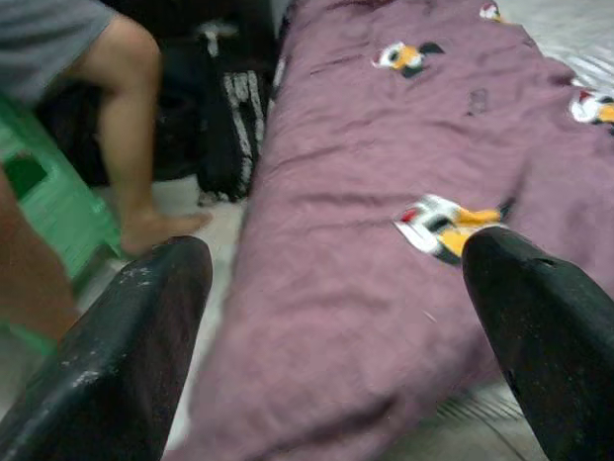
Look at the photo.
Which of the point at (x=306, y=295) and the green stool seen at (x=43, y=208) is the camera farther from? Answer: the green stool seen at (x=43, y=208)
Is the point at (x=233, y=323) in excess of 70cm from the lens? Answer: no
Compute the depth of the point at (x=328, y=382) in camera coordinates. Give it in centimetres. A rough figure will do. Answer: approx. 23cm
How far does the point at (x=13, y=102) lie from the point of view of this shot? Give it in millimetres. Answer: approx. 719mm
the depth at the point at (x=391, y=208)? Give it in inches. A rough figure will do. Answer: approx. 15in
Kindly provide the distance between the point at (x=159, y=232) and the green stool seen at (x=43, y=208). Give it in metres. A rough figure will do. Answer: approx. 0.24m
